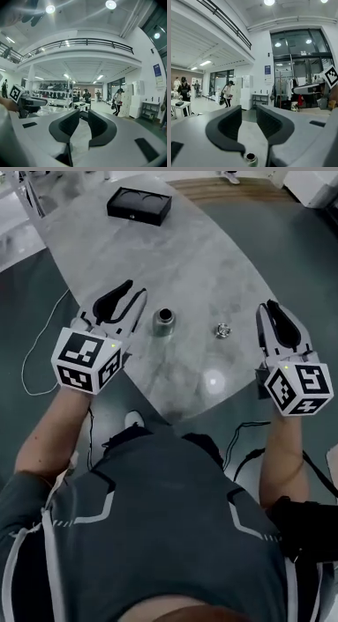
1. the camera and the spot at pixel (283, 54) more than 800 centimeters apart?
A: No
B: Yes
A
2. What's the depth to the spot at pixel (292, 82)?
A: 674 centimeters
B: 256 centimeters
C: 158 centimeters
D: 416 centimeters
B
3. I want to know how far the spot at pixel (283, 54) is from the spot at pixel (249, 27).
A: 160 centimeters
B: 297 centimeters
B
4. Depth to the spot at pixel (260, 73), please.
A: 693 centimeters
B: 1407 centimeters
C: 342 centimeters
C
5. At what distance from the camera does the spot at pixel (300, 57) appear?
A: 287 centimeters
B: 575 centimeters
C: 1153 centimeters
A
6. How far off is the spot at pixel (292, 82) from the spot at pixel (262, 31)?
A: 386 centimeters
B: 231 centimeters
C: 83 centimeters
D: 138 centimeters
A
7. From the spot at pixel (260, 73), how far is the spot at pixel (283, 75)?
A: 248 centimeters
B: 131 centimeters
B
